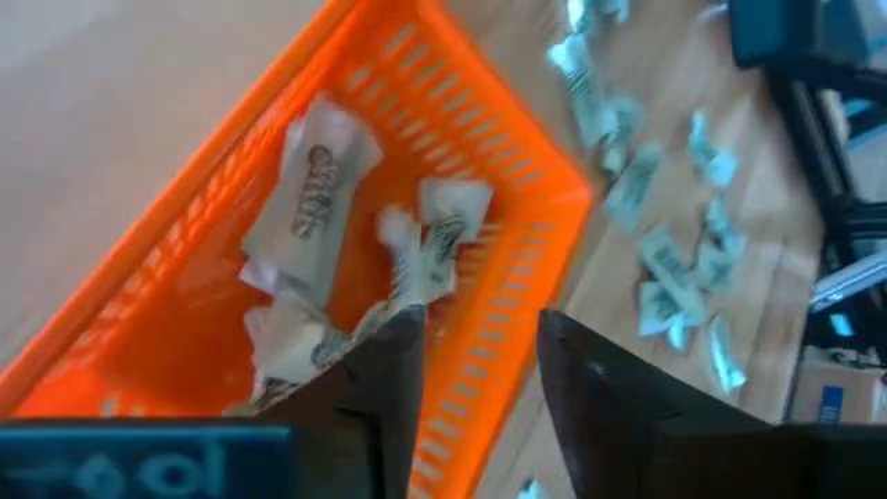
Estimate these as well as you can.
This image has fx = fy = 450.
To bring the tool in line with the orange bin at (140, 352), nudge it left.
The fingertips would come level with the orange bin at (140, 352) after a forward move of 17 millimeters.
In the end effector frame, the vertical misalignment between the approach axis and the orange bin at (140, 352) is 17 millimeters down.
